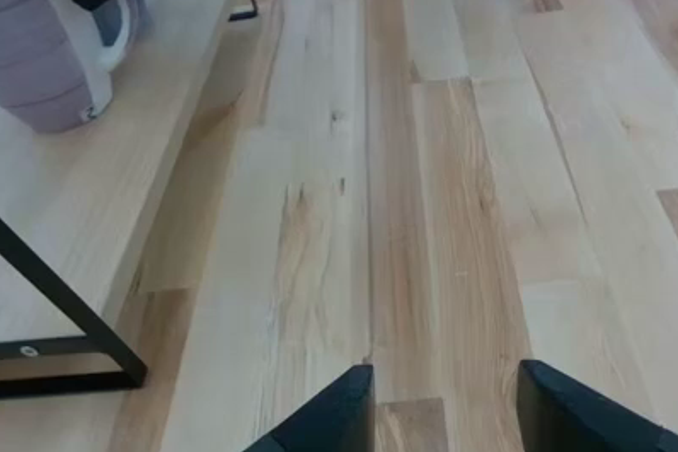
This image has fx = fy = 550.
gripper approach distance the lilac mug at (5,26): 22.8 cm
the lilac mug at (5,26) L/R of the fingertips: Left
